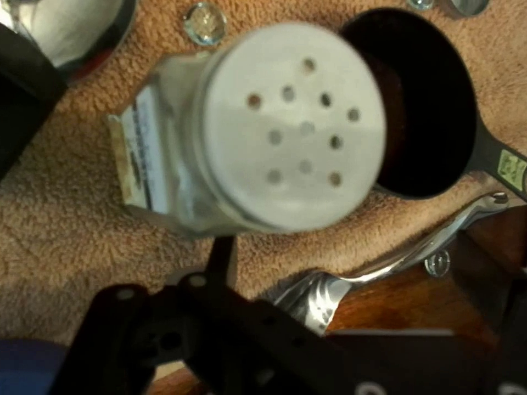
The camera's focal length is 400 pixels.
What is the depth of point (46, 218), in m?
0.145
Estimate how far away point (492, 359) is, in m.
0.077
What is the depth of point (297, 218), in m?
0.077
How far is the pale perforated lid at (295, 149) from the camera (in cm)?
7.5
